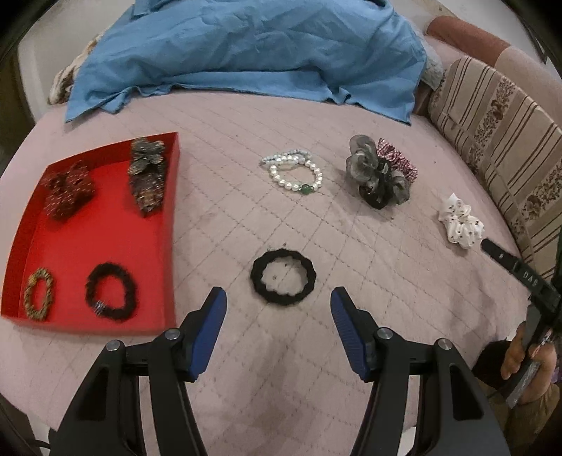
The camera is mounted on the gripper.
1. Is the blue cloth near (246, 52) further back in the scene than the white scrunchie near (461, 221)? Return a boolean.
True
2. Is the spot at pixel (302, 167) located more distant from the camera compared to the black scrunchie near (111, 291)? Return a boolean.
True
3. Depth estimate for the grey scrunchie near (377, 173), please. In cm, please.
Approx. 23.7 centimetres
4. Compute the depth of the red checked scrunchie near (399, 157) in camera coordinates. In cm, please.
Approx. 26.7 centimetres
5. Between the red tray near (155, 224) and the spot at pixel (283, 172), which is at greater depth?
The spot at pixel (283, 172)
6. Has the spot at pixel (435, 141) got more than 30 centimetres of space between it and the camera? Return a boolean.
True
